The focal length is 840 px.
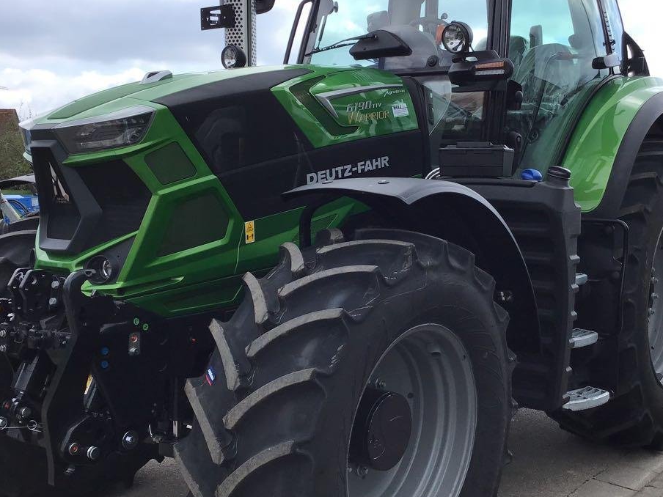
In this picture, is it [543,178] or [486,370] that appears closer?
[486,370]

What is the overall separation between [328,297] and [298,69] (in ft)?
3.87

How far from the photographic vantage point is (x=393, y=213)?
3.03 metres

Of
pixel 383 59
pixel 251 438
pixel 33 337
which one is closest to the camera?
pixel 251 438

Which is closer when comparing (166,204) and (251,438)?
(251,438)

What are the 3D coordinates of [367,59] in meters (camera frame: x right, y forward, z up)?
(0.16, 3.79, 0.86)

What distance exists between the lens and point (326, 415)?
7.77 feet

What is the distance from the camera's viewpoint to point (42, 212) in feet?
10.5

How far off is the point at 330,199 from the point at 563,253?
3.44 feet

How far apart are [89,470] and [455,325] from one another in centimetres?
192

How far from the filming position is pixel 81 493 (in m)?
3.85

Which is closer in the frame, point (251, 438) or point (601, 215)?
point (251, 438)

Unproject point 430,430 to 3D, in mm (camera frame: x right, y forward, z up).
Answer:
(367, 3099, -671)

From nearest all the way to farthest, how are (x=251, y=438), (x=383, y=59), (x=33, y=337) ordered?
1. (x=251, y=438)
2. (x=33, y=337)
3. (x=383, y=59)

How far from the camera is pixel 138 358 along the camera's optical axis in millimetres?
2876

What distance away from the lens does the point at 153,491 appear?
3946mm

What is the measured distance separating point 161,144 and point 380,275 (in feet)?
2.91

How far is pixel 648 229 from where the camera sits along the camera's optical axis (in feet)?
12.9

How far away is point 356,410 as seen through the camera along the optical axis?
8.22 ft

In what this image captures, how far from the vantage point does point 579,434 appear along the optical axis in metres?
4.28

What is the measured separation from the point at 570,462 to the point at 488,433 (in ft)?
4.70

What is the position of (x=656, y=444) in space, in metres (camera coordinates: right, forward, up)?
(1.68, 4.30, -1.02)

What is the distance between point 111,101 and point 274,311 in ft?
3.57
